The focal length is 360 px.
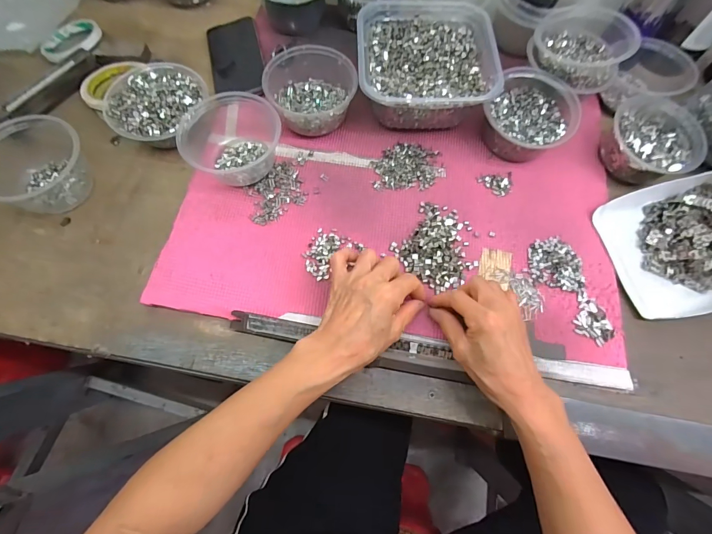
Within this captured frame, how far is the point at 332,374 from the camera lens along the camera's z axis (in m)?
0.32

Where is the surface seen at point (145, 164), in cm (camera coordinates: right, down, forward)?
(-27.1, -13.2, 46.9)

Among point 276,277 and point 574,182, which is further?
point 574,182

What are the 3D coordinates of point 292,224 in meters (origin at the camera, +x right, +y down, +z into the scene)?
(-0.077, -0.051, 0.437)

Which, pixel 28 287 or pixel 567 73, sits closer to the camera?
pixel 28 287

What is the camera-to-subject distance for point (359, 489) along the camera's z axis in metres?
0.53

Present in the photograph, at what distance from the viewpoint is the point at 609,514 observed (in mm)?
288

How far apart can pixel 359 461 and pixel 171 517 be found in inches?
12.79

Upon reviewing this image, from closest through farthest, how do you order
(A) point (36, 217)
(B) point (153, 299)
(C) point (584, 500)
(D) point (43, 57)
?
(C) point (584, 500), (B) point (153, 299), (A) point (36, 217), (D) point (43, 57)

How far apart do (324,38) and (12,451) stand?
3.843 feet

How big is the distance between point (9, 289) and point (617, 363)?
663 mm

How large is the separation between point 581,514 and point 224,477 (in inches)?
11.08

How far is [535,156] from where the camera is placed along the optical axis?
480mm

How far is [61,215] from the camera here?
17.22 inches

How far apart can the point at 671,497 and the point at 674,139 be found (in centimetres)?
76.8

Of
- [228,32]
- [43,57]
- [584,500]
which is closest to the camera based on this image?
[584,500]

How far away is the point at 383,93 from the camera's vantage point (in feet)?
1.46

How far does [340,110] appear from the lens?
1.486ft

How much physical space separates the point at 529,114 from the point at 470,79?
9.0 centimetres

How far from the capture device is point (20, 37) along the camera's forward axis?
0.51 metres

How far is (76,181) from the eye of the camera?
45.5 cm

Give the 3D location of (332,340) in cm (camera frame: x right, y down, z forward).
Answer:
(-2.1, 6.6, 32.3)

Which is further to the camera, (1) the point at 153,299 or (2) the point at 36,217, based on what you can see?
(2) the point at 36,217
